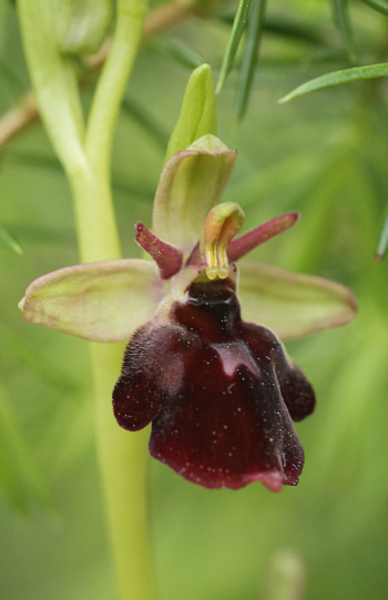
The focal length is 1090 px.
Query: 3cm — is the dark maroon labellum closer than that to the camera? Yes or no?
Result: No.
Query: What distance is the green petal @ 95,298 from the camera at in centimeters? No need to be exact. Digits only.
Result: 7
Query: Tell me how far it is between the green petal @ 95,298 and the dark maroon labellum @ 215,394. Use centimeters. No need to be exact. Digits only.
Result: 1
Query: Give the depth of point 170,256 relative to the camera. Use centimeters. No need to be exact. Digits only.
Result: 8
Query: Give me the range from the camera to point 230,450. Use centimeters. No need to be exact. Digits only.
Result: 7
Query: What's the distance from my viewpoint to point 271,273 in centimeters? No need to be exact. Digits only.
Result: 8
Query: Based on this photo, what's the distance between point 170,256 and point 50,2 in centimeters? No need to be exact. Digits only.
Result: 2
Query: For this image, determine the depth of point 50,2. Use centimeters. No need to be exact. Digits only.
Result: 8
